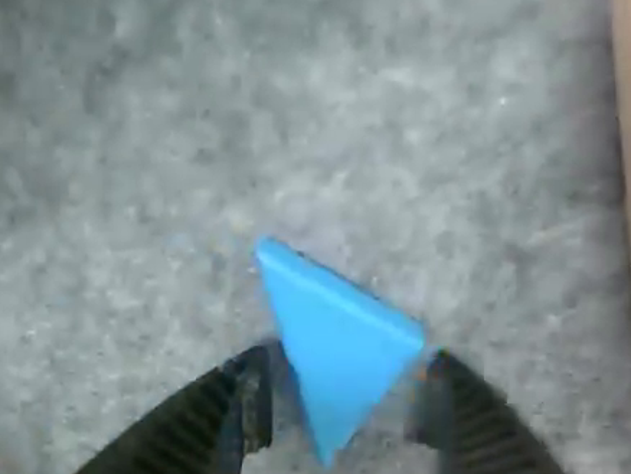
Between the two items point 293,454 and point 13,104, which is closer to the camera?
point 13,104

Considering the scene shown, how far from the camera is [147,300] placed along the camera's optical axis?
0.121m

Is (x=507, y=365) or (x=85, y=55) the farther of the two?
(x=507, y=365)

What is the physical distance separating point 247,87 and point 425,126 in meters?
0.030

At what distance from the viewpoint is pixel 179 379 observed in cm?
12.8

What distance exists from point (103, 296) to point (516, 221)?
0.251 feet

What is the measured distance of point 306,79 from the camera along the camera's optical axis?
108 millimetres

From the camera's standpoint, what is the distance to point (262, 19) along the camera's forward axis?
0.104m

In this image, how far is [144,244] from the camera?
11.7 cm

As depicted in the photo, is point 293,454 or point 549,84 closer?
point 549,84

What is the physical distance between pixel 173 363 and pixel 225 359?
0.010m

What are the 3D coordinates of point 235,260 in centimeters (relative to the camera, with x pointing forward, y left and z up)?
(11.9, 1.5, -0.4)

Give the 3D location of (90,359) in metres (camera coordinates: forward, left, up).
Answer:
(0.125, 0.044, -0.024)

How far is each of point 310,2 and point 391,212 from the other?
0.123 feet

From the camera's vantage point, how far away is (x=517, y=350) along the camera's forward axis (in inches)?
5.05

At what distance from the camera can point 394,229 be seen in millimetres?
118

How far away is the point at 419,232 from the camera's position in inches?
4.66
